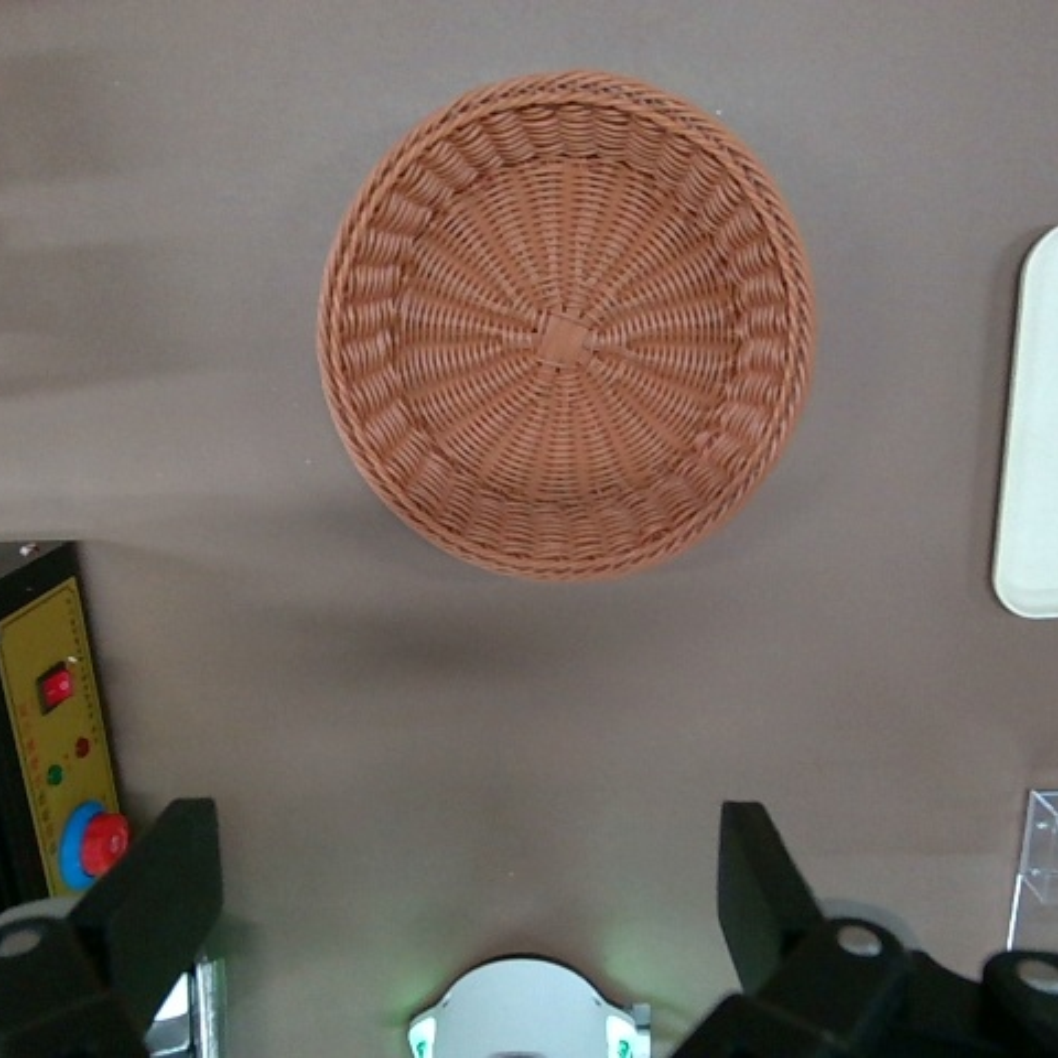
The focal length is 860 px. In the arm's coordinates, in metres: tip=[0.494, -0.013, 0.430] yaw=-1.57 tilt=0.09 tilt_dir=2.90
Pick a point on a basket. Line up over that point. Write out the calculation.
Basket: at (565, 314)
Where the gripper would land: (530, 460)
Gap right in the picture: about 0.023 m
Gap up in the picture: about 0.094 m
Picture right, in the arm's axes = (cos(yaw), sin(yaw)) = (cos(-1.57), sin(-1.57)) = (0.001, -1.000)
Picture up, in the arm's axes = (-sin(yaw), cos(yaw)) = (1.000, 0.001)
Move = gap right * picture right + gap up * picture up = 0.023 * (0.001, -1.000) + 0.094 * (1.000, 0.001) = (0.094, -0.023) m
Goal = tip + move = (0.494, -0.013) + (0.094, -0.023) = (0.588, -0.036) m
Length of the move = sqrt(0.094^2 + (-0.023)^2) = 0.097 m
Lined up before moving (within 0.02 m)? 0.097 >= 0.02, so no
